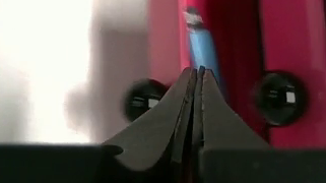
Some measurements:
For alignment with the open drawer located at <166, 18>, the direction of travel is left.
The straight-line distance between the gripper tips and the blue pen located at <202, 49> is 124 mm.
